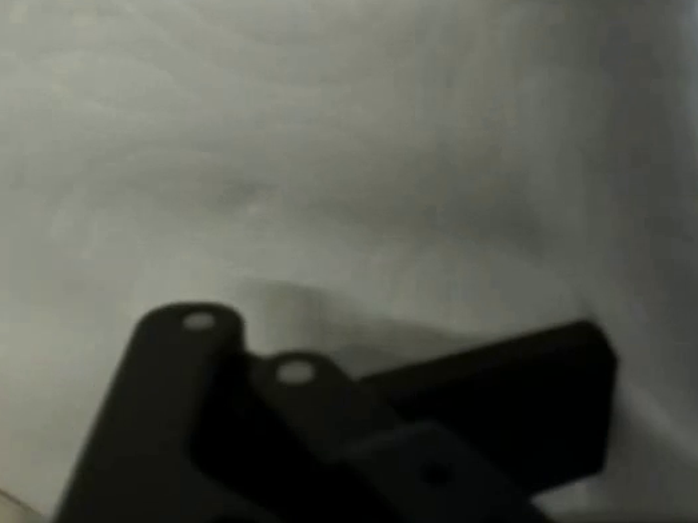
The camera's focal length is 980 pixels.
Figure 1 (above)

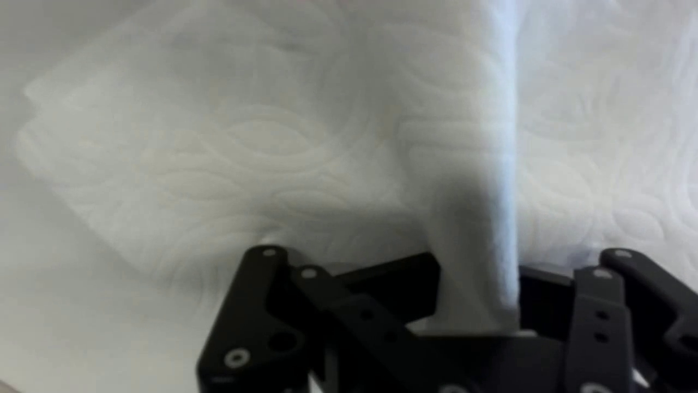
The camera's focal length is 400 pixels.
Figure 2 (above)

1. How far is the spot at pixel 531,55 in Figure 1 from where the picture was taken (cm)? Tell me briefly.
Maybe 12.5 cm.
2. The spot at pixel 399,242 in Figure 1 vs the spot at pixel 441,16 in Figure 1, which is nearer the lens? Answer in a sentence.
That would be the spot at pixel 441,16 in Figure 1.
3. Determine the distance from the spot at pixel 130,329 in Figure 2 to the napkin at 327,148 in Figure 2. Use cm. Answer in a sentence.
My estimate is 9.8 cm.
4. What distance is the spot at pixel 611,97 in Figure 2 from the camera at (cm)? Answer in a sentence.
It's about 12.3 cm away.
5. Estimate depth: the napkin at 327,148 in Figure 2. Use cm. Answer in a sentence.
The depth is 12.7 cm.
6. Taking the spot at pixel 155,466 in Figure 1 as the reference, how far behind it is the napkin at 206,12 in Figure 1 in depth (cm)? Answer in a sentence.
The napkin at 206,12 in Figure 1 sits 3.1 cm further back.
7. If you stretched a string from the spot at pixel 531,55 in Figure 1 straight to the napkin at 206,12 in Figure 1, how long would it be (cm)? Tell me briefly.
Approximately 4.4 cm.
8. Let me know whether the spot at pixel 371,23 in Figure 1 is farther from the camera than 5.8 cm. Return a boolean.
True
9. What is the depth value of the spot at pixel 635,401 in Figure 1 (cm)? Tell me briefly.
Approximately 13.3 cm.
